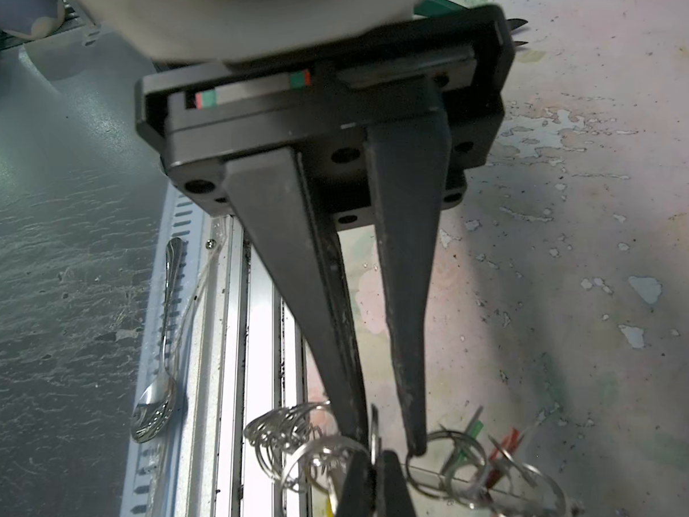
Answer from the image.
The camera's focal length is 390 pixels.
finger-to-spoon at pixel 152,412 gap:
24.8 centimetres
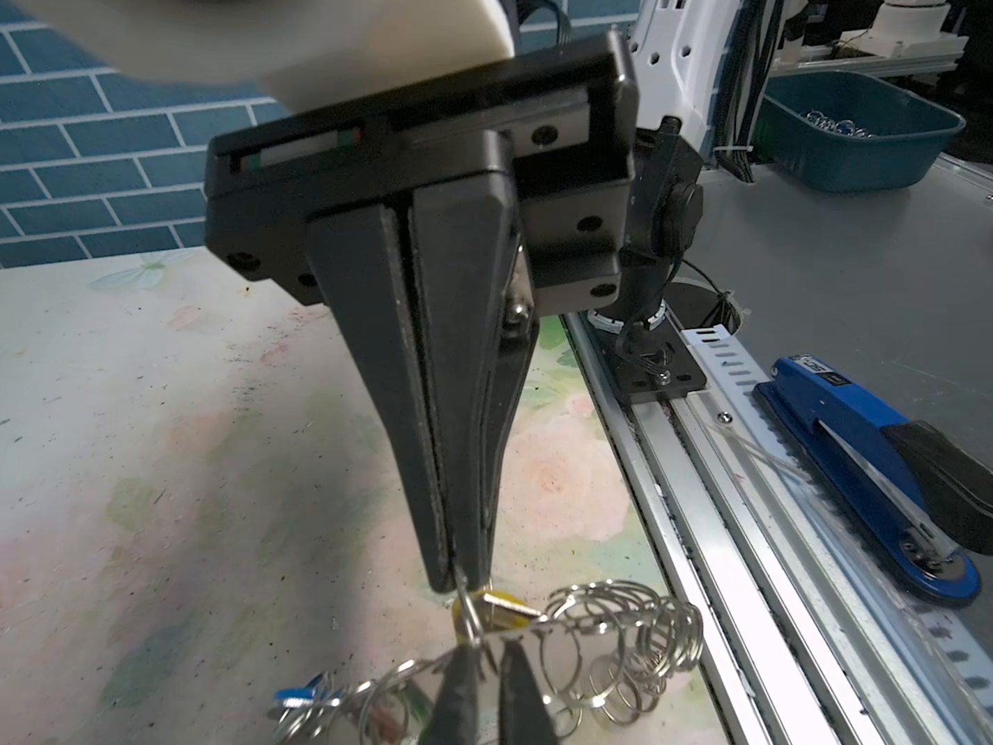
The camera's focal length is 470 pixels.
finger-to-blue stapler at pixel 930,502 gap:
26.4 centimetres
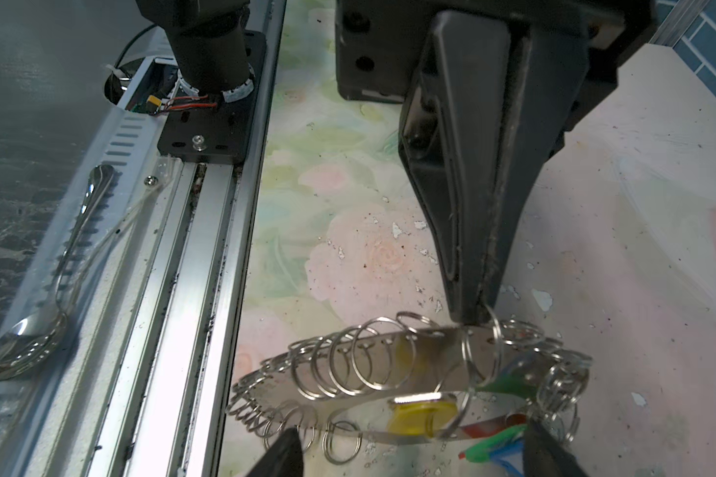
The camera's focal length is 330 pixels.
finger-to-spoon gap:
24.4 centimetres
